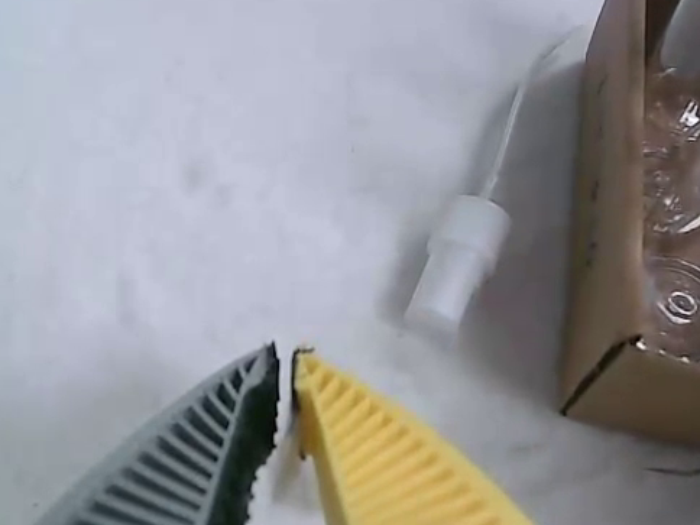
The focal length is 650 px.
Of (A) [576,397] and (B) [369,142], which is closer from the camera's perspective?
(A) [576,397]

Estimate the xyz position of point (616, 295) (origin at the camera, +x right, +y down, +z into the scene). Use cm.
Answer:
(6.2, 0.8, 15.5)

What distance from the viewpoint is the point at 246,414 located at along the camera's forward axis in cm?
11.5

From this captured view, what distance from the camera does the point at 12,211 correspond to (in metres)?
0.22

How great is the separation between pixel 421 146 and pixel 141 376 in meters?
0.12

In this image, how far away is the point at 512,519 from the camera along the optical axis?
0.09 m

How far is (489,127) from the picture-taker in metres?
0.23

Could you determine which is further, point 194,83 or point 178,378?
point 194,83

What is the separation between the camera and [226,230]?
0.710 feet

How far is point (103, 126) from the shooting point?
240 millimetres

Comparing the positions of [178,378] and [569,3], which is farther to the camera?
[569,3]

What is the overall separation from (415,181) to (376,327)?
0.06 meters

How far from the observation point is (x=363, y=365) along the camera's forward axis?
0.643 ft

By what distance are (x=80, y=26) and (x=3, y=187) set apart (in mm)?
83

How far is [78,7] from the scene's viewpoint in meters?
0.27

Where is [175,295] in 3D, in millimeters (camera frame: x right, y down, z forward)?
(-55, 11, 206)

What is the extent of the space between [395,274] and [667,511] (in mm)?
95

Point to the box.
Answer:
(606, 175)
